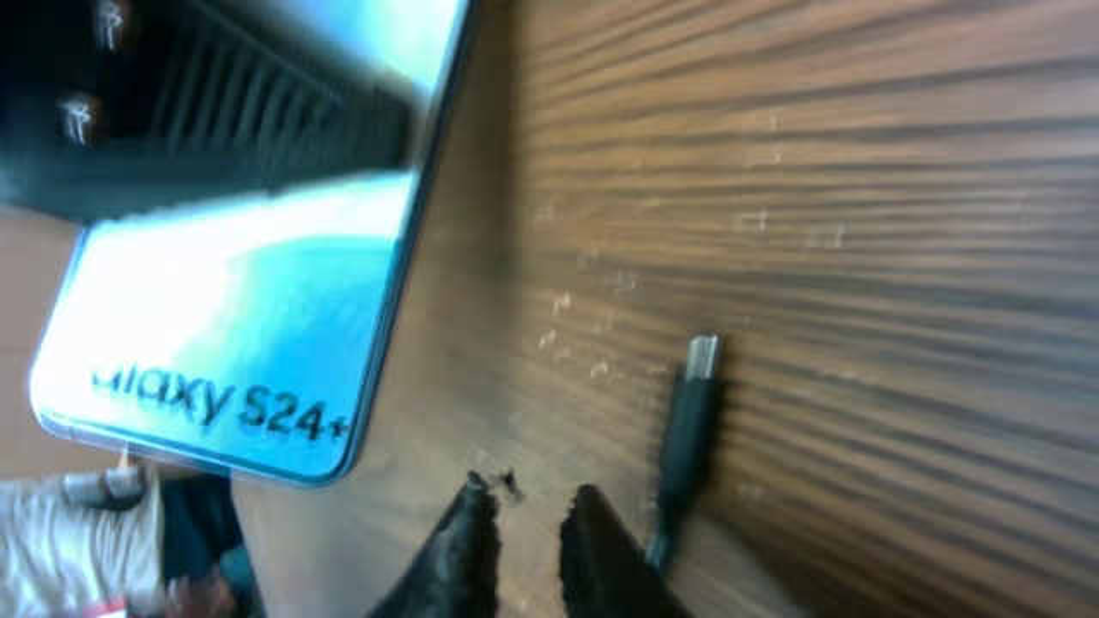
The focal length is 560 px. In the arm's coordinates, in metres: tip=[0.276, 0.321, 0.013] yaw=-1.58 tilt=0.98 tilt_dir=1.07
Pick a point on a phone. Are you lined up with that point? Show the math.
Phone: pixel (208, 368)
Where the gripper would land if lowered vertically: (648, 480)
Gap right in the image ≈ -0.067 m
Gap up in the image ≈ 0.020 m
Image right, in the arm's axes = (cos(yaw), sin(yaw)) = (cos(-1.58), sin(-1.58)) = (-0.009, -1.000)
Image up, in the arm's axes = (-sin(yaw), cos(yaw)) = (1.000, -0.009)
Move = gap right · image right + gap up · image up = -0.067 · (-0.009, -1.000) + 0.020 · (1.000, -0.009) = (0.021, 0.067) m
Target = tip + move = (0.276, 0.321) + (0.021, 0.067) = (0.297, 0.388) m
Distance to move = √(0.021² + 0.067²) = 0.070 m
Lined up (within 0.02 m)? 0.070 ≥ 0.02, so no
